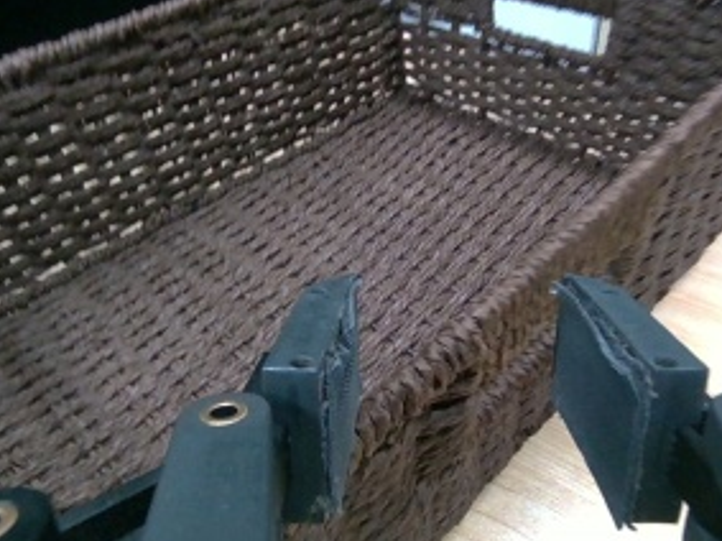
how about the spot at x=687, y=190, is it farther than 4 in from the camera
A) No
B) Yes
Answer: B
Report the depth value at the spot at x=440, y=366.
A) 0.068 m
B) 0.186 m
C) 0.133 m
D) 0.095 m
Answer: C
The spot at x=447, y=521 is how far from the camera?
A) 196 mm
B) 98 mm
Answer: A
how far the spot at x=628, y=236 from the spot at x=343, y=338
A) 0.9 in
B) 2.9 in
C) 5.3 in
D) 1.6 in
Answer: C
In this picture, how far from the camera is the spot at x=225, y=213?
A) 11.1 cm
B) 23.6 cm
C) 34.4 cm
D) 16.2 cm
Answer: C
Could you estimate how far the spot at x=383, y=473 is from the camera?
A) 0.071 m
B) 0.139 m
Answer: B
